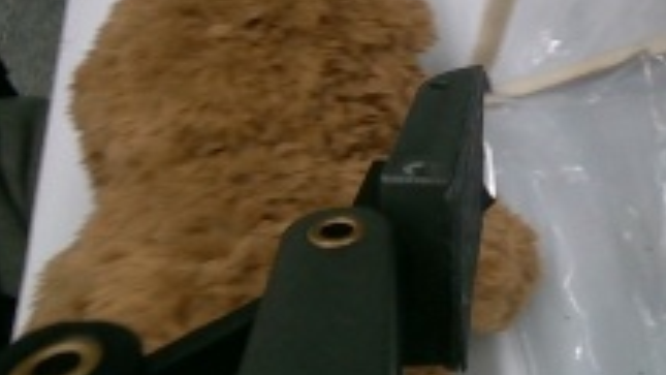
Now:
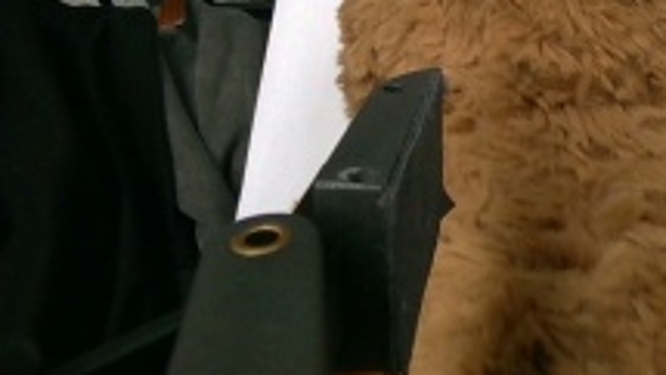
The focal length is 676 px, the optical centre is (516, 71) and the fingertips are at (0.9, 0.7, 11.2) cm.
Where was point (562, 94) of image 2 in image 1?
[217, 143]
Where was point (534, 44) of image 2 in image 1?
[196, 112]
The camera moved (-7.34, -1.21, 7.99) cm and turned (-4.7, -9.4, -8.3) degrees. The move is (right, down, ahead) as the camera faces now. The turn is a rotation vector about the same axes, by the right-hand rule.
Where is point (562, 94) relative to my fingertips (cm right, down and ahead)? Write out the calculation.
In image 1: (217, 143)
Lens distortion: small
Without the rotation = (217, 143) rotated by (4.7, 9.4, 8.3) degrees = (339, 51)
Parallax in x = 339 - 562 = -223 px
Pixels from centre = 339 - 516 = -177 px
Depth = (focal length × move right - pixels from centre × move ahead) / parallax = (676 × (-7.34) - (-177) × 7.99) / (-223) = (-4961.84 - (-1414.23)) / (-223) = -3547.61 / (-223) = 15.9 cm
Right of the camera = (x - centre x) × depth / focal length = (562 - 516) × 15.9 / 676 = 1.1 cm
Down from the camera = (y - centre y) × depth / focal length = (94 - 71) × 15.9 / 676 = 0.5 cm
Offset = (right, down, depth) - fingertips = (1.1, 0.5, 15.9) - (0.9, 0.7, 11.2) = (0.2, -0.2, 4.7) cm
Would closing now pinch that exact spot? no
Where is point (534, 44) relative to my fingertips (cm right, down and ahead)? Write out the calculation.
In image 1: (196, 112)
Lens distortion: small
Without the rotation = (196, 112) rotated by (4.7, 9.4, 8.3) degrees = (324, 20)
Parallax in x = 324 - 534 = -210 px
Pixels from centre = 324 - 516 = -192 px
Depth = (focal length × move right - pixels from centre × move ahead) / parallax = (676 × (-7.34) - (-192) × 7.99) / (-210) = (-4961.84 - (-1534.08)) / (-210) = -3427.76 / (-210) = 16.3 cm
Right of the camera = (x - centre x) × depth / focal length = (534 - 516) × 16.3 / 676 = 0.4 cm
Down from the camera = (y - centre y) × depth / focal length = (44 - 71) × 16.3 / 676 = -0.7 cm
Offset = (right, down, depth) - fingertips = (0.4, -0.7, 16.3) - (0.9, 0.7, 11.2) = (-0.5, -1.4, 5.1) cm
Would closing now pinch that exact spot? no
